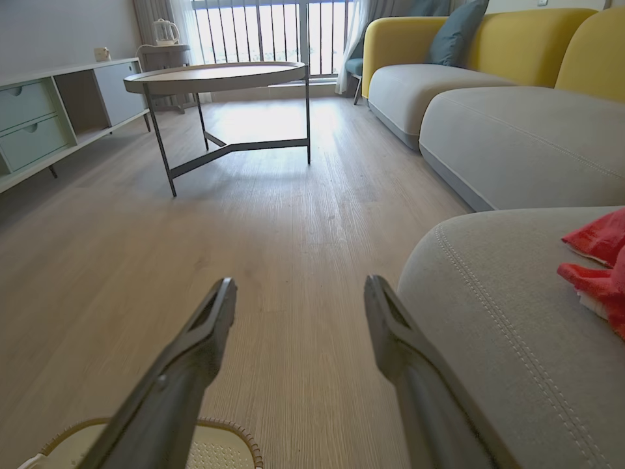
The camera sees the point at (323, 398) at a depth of 59.6 cm.
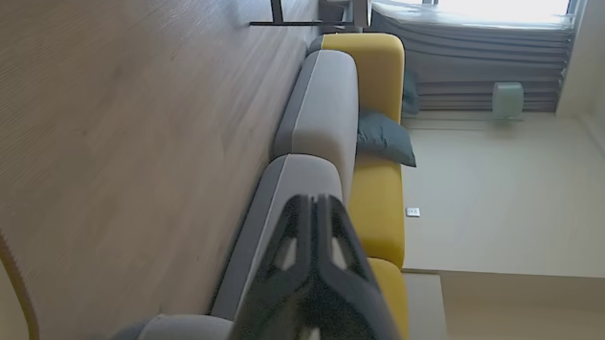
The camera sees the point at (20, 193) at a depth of 68.5 cm.
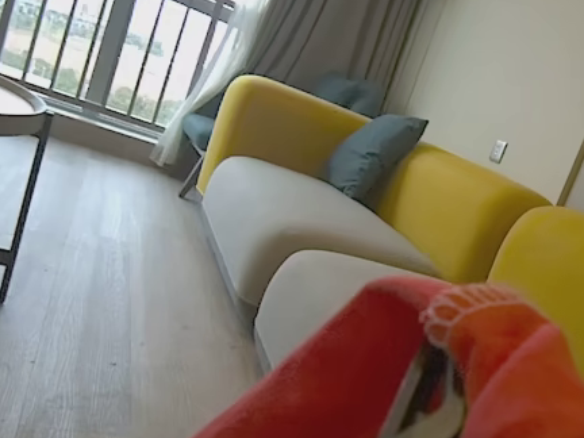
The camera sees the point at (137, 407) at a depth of 140.3 cm.
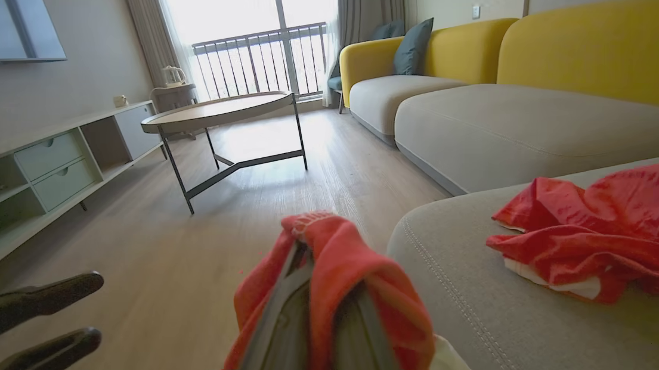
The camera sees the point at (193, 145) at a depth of 275.0 cm.
